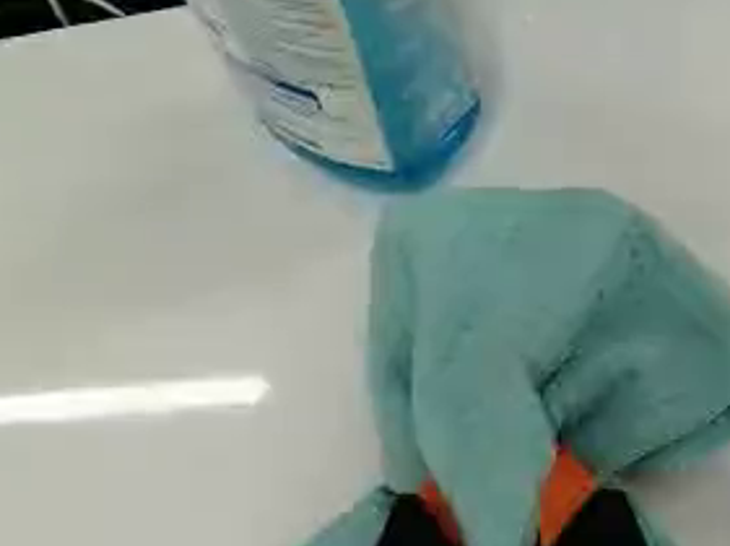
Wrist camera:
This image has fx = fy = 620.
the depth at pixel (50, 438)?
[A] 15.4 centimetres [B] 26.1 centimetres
[B] 26.1 centimetres
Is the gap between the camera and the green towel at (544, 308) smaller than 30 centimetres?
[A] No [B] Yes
[B] Yes
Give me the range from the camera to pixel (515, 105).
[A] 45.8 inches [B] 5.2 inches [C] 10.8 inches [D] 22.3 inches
[C] 10.8 inches
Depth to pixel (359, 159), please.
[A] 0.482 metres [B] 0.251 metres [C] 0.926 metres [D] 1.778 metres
[B] 0.251 metres
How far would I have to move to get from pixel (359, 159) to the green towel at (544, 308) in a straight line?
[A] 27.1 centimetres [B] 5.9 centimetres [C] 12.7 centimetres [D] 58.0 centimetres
[C] 12.7 centimetres
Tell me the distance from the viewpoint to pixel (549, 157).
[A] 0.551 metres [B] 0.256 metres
[B] 0.256 metres
